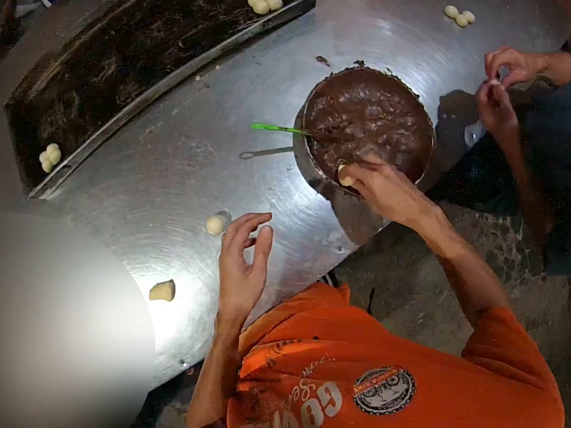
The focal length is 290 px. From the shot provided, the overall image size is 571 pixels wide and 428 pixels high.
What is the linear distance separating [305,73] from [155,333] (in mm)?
624

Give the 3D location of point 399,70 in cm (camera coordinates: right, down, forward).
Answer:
(25.0, -31.2, 54.1)

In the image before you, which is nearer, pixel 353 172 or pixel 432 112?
pixel 353 172

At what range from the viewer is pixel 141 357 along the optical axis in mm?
543

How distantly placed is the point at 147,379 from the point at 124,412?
0.175m

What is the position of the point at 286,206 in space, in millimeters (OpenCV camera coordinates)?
(2, -14, 538)

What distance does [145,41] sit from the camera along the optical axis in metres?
0.539

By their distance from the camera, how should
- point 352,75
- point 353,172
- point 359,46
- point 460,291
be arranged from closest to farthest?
point 460,291 < point 353,172 < point 352,75 < point 359,46

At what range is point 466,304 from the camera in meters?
0.350

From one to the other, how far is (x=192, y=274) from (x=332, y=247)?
273 millimetres

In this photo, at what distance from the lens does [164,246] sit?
53.9 centimetres

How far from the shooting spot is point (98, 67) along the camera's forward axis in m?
0.533

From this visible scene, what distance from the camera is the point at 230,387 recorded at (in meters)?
0.352

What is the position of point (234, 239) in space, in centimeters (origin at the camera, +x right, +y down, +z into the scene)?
(-6.8, 3.3, 38.2)

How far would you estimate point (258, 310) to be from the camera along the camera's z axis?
54.7 centimetres

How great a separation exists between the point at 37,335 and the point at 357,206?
2.902ft

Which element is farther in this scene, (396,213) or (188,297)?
(188,297)

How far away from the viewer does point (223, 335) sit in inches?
13.87

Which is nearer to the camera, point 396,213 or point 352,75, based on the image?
point 396,213

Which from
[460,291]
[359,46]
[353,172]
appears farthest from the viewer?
[359,46]

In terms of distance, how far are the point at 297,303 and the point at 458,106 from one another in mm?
551

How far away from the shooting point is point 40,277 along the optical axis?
527mm

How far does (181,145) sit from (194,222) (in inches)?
6.11
